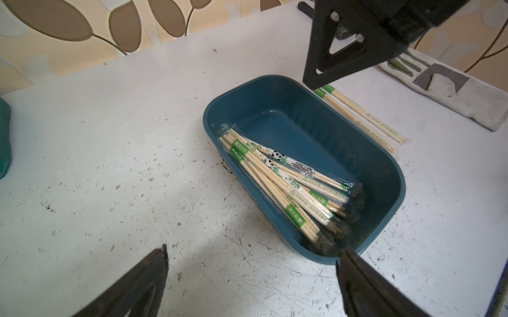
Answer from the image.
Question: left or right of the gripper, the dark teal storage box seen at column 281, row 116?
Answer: right

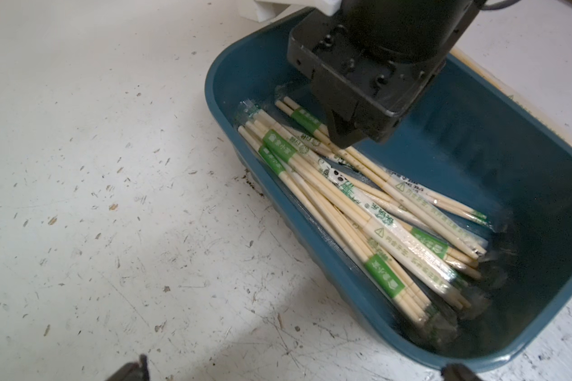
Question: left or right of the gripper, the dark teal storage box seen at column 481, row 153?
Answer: right

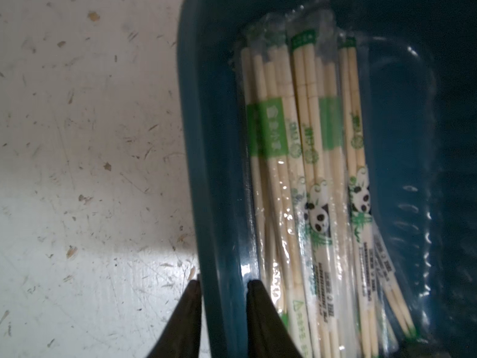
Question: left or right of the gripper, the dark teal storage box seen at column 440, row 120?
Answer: right

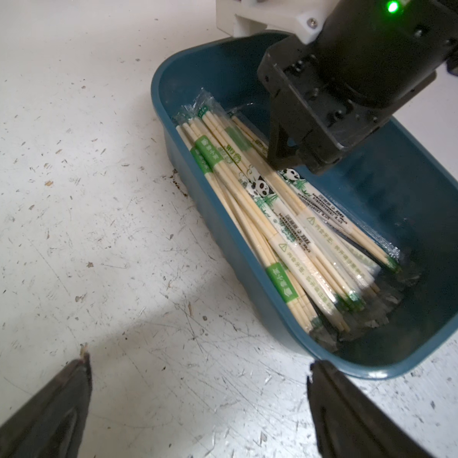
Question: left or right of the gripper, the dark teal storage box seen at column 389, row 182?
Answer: right

